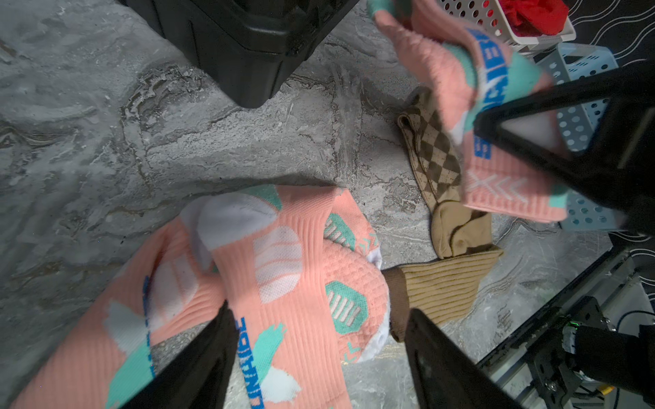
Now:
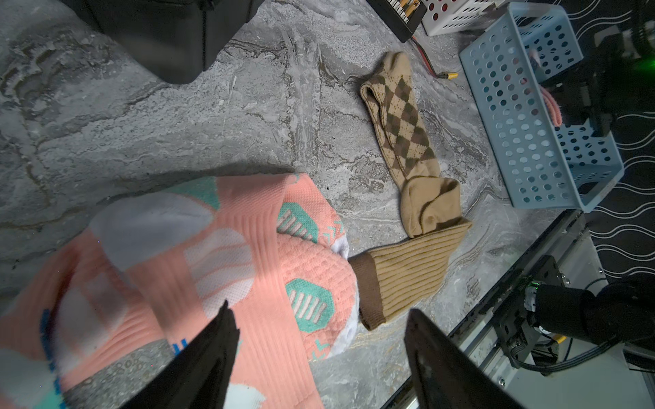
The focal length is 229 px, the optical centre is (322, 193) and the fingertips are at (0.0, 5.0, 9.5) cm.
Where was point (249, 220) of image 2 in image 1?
[303, 222]
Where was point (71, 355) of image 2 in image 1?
[158, 317]
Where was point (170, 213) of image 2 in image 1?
[247, 208]
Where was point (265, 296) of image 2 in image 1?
[308, 292]
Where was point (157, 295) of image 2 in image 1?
[231, 275]
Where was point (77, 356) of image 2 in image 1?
[162, 319]
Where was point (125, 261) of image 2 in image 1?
[212, 243]
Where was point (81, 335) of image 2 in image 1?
[166, 302]
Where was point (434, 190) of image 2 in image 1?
[465, 215]
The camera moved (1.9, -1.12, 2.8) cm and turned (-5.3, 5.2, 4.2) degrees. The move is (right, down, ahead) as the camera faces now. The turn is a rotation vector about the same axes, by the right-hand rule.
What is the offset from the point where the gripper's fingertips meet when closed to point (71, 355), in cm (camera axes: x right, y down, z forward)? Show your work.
Match in image 1: (158, 317)
Lens distortion: small
Without the rotation = (158, 317) rotated by (5.3, -5.2, -4.2) degrees = (143, 311)
Parallax in x = 143 − 71 = 72 px
Pixels from centre = 143 − 322 = -179 px
Depth = (focal length × move right − pixels from centre × move ahead) / parallax = (229 × 1.9 − (-179) × 2.8) / 72 = (435.1 − (-501.2)) / 72 = 936.3 / 72 = 13.0 cm
Right of the camera ≈ -14.3 cm
Down from the camera ≈ 8.7 cm
Offset = (right, down, depth) − fingertips = (-14.3, 8.7, 13.0) − (0.0, 5.0, 9.5) = (-14.3, 3.7, 3.5) cm
If I closed now, would that point be between the fingertips? no
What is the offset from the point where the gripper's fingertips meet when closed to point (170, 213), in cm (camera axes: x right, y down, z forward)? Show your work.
Match in image 1: (247, 208)
Lens distortion: small
Without the rotation = (247, 208) rotated by (5.3, -5.2, -4.2) degrees = (224, 193)
Parallax in x = 224 − 170 = 54 px
Pixels from centre = 224 − 322 = -98 px
Depth = (focal length × move right − pixels from centre × move ahead) / parallax = (229 × 1.9 − (-98) × 2.8) / 54 = (435.1 − (-274.4)) / 54 = 709.5 / 54 = 13.1 cm
Right of the camera = (x − centre x) × depth / focal length = (170 − 322) × 13.1 / 229 = -8.7 cm
Down from the camera = (y − centre y) × depth / focal length = (213 − 193) × 13.1 / 229 = 1.1 cm
Offset = (right, down, depth) − fingertips = (-8.7, 1.1, 13.1) − (0.0, 5.0, 9.5) = (-8.7, -3.9, 3.6) cm
If I closed now, would that point be between the fingertips? no
